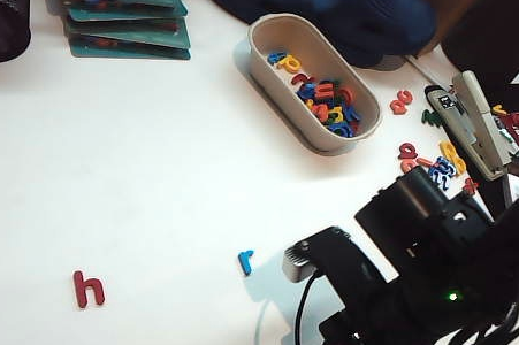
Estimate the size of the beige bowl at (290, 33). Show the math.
True size ≈ 18.7 cm
Opposite edges: (257, 21), (360, 139)
Size in pixels = sqrt((360 - 257)^2 + (139 - 21)^2) = 157 px
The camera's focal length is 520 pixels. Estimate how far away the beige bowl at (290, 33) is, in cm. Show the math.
Depth = focal length * true size / size in pixels = 520 * 18.7 / 157 = 61.9 cm
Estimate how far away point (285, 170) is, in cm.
60.3
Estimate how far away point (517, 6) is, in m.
0.77
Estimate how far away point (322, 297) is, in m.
0.55
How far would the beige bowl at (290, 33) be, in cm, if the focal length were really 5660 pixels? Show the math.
Depth = focal length * true size / size in pixels = 5660 * 18.7 / 157 = 674.2 cm
